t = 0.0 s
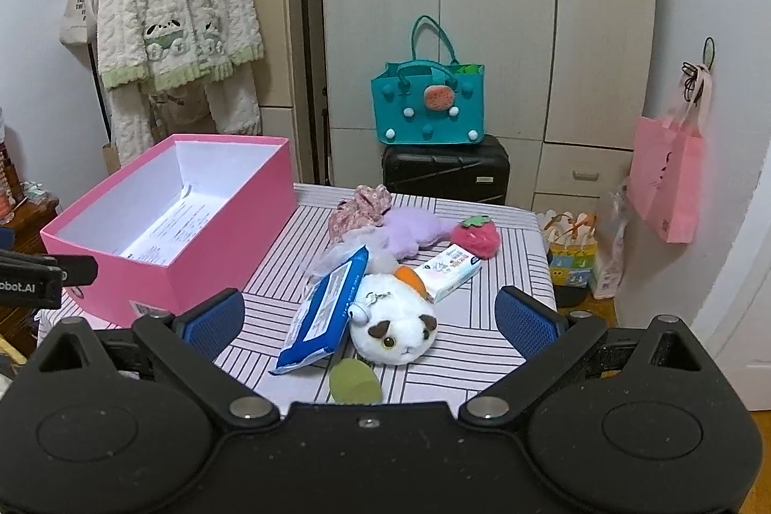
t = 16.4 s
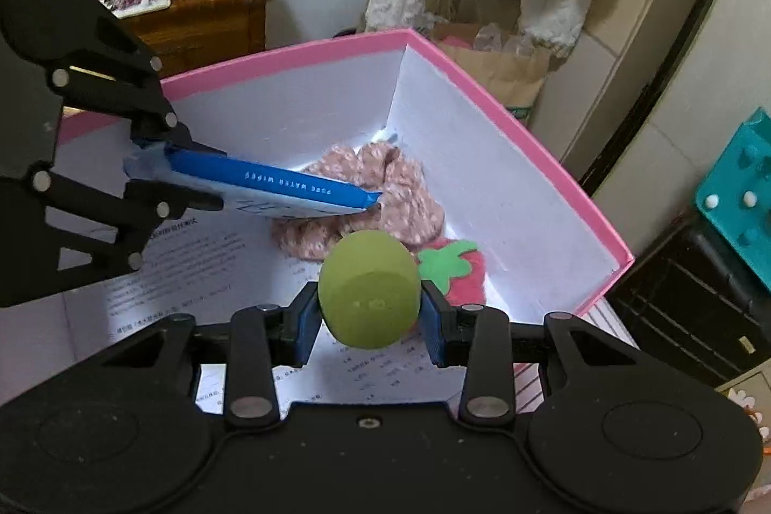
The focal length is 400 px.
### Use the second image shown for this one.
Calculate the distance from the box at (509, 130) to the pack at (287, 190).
Somewhere around 125mm.

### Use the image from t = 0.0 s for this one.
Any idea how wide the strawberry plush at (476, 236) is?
My estimate is 59mm.

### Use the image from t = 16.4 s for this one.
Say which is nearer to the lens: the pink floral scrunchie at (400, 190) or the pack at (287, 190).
It's the pack.

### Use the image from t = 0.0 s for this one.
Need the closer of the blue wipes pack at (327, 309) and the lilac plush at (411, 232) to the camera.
The nearer one is the blue wipes pack.

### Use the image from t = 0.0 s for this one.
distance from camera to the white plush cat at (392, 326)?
Close to 315mm.

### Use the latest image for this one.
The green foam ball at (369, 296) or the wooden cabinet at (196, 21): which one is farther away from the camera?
Looks like the wooden cabinet.

